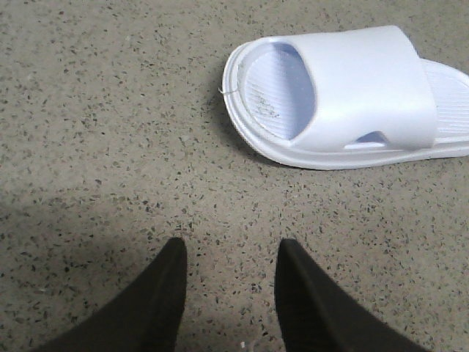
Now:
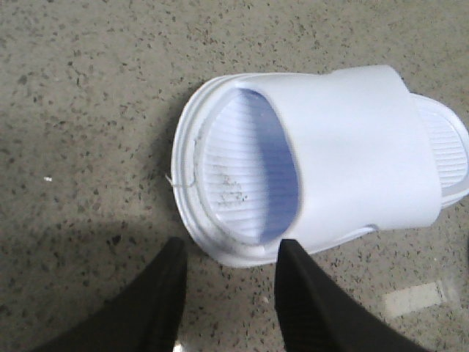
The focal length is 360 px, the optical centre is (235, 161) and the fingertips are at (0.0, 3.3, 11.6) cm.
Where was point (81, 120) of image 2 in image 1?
[163, 64]
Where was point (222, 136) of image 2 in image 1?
[259, 74]
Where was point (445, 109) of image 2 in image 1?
[462, 74]
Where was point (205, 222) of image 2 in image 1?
[245, 114]
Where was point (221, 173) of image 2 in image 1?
[258, 95]
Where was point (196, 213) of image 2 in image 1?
[238, 108]
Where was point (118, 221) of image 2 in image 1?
[187, 126]
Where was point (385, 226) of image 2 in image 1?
[391, 137]
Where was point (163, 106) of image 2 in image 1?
[218, 61]
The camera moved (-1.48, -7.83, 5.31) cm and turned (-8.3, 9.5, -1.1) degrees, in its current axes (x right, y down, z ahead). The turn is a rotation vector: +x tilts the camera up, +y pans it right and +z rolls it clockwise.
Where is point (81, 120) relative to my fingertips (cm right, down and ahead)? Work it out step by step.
Match in image 1: (163, 64)
Lens distortion: small
Corrected for the turn = (163, 64) rotated by (8.3, -9.5, 1.1) degrees = (95, -4)
Parallax in y = -4 - 120 = -124 px
Pixels from centre = -4 - 161 = -165 px
Depth = (focal length * move down - pixels from centre * move ahead) / parallax = (360 * (-7.83) - (-165) * 5.31) / (-124) = (-2818.8 - (-876.15)) / (-124) = -1942.65 / (-124) = 15.7 cm
Right of the camera = (x - centre x) * depth / focal length = (81 - 235) * 15.7 / 360 = -6.7 cm
Down from the camera = (y - centre y) * depth / focal length = (120 - 161) * 15.7 / 360 = -1.8 cm
From the fingertips = (right, down, depth) - fingertips = (-6.7, -1.8, 15.7) - (0.0, 3.3, 11.6) = (-6.7, -5.1, 4.1) cm
Between the fingers? no
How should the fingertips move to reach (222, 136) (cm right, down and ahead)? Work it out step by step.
Match in image 1: (259, 74)
Lens distortion: small
Corrected for the turn = (259, 74) rotated by (8.3, -9.5, 1.1) degrees = (201, 16)
Parallax in y = 16 - 136 = -120 px
Pixels from centre = 16 - 161 = -145 px
Depth = (focal length * move down - pixels from centre * move ahead) / parallax = (360 * (-7.83) - (-145) * 5.31) / (-120) = (-2818.8 - (-769.95)) / (-120) = -2048.85 / (-120) = 17.1 cm
Right of the camera = (x - centre x) * depth / focal length = (222 - 235) * 17.1 / 360 = -0.6 cm
Down from the camera = (y - centre y) * depth / focal length = (136 - 161) * 17.1 / 360 = -1.2 cm
From the fingertips = (right, down, depth) - fingertips = (-0.6, -1.2, 17.1) - (0.0, 3.3, 11.6) = (-0.6, -4.5, 5.5) cm
Between the fingers? no
